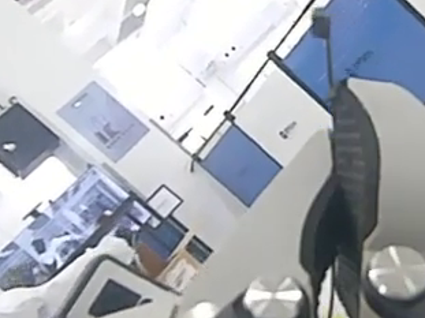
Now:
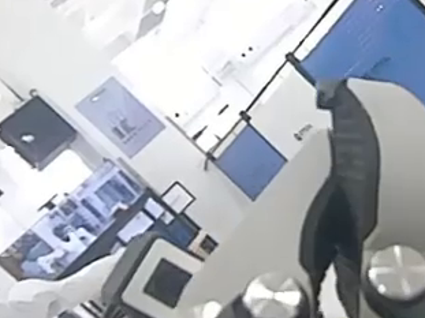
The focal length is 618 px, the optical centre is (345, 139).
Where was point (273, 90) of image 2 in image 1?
[257, 89]
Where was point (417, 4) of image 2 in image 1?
out of view
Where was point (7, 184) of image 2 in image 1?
out of view
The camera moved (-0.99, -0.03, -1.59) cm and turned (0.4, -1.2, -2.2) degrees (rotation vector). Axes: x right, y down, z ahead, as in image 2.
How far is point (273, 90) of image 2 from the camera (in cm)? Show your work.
Same point in image 1: (257, 89)
Lens distortion: small
Without the rotation = (257, 89) rotated by (-0.4, 1.2, 2.2) degrees = (272, 90)
Parallax in x = 272 - 273 = -1 px, too small to triangulate
Depth: about 475.9 cm
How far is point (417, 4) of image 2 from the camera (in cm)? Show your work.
Same point in image 1: out of view, so can't triangulate
Depth: about 338.5 cm
